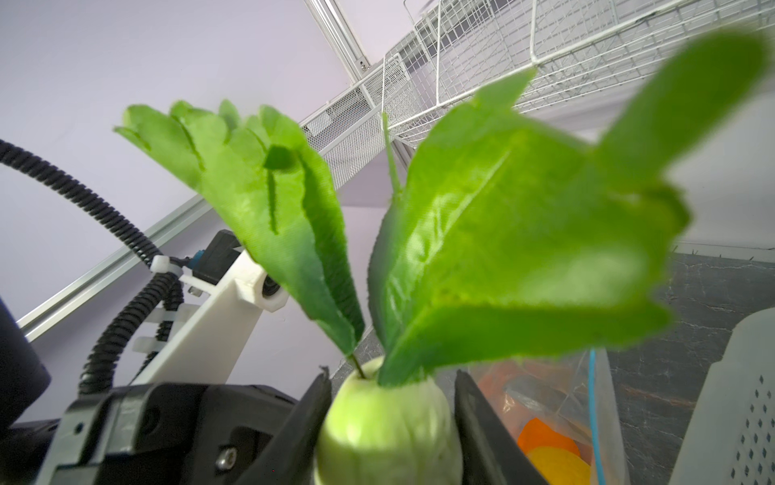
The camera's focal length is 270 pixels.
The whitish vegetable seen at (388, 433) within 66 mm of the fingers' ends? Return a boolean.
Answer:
True
